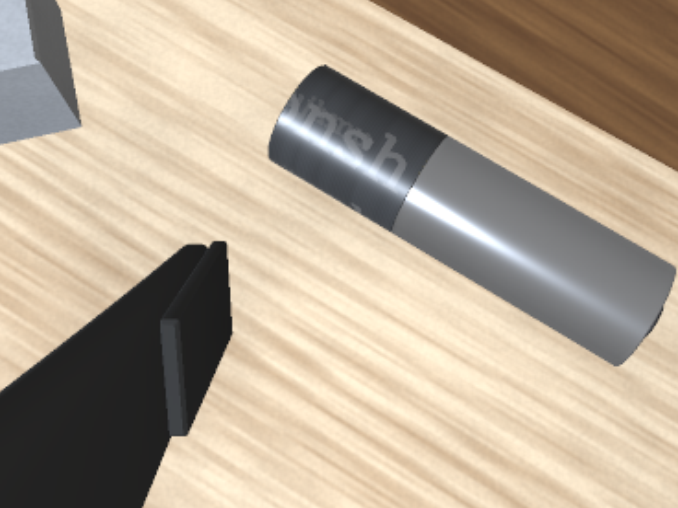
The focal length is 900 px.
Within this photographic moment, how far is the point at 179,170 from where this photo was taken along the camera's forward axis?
15.5 cm

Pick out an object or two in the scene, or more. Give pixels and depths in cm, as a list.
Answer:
- battery (472, 214): 13.4 cm

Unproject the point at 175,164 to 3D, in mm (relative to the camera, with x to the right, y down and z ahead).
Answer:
(-28, -15, 155)

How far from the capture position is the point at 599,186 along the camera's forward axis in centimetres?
15.4

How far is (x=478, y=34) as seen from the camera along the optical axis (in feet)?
0.535

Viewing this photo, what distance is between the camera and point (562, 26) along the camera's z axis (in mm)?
164

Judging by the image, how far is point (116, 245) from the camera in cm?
15.1

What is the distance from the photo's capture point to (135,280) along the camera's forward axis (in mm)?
150

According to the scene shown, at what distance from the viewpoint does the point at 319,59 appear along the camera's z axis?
0.529 ft

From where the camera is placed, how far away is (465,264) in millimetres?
137
